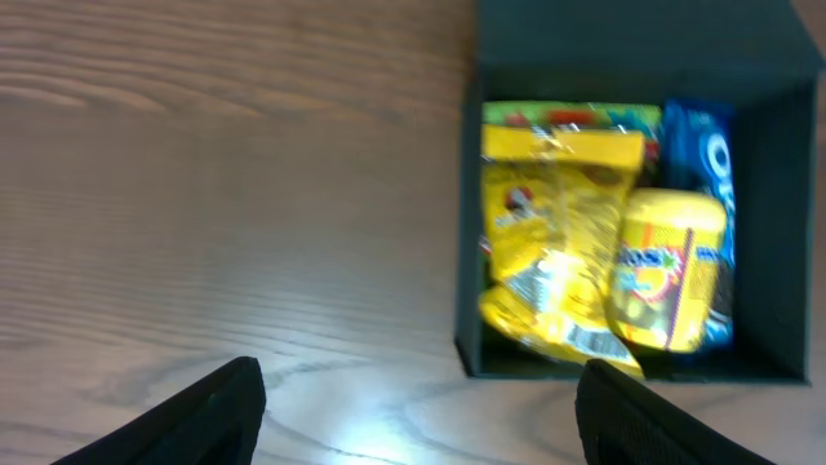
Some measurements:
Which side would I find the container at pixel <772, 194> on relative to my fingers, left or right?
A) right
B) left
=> A
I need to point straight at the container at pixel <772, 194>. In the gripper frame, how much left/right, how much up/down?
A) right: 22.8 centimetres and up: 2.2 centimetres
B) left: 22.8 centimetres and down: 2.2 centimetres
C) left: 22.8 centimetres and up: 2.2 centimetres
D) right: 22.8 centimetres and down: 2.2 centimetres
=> D
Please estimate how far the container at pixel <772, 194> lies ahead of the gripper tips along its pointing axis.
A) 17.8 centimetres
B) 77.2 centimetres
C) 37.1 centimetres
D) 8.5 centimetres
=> A
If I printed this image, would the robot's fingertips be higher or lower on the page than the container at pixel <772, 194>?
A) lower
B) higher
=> A
